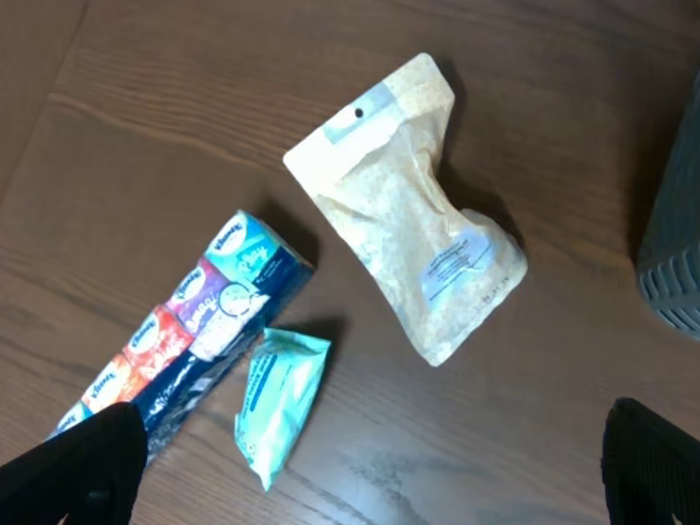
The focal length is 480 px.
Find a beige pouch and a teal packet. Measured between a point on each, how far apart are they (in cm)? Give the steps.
Beige pouch: at (444, 261), depth ≈ 36.1 cm
Teal packet: at (288, 358), depth ≈ 37.5 cm
Offset across the image ≈ 14.2 cm
Depth offset = 37.5 − 36.1 = 1.4 cm
Distance = √(offset across the image² + depth offset²) = √(14.2² + 1.4²) = 14.3 cm
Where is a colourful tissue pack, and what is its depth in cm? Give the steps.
Pixel: (200, 328)
Opposite edges: (146, 320), (218, 381)
Span in pixels = √((218 − 146)² + (381 − 320)²) = 94 px
True span ≈ 8.2 cm
Depth = focal length × true span / span in pixels = 480 × 8.2 / 94 = 41.9 cm
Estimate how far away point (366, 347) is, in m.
0.411
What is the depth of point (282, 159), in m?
0.462
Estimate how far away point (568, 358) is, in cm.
37.4
